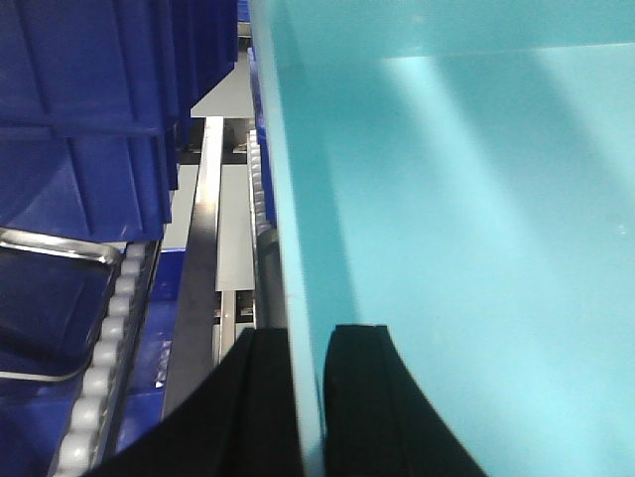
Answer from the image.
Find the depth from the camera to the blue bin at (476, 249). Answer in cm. It's roughly 21.4 cm from the lens.
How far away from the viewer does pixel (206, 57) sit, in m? Close to 0.689 m.
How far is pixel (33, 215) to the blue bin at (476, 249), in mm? Roughly 549 mm in a straight line.
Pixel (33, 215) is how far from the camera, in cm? That's 58.9 cm.
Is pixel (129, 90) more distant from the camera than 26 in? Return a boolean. False
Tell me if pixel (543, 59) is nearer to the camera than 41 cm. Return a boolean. True
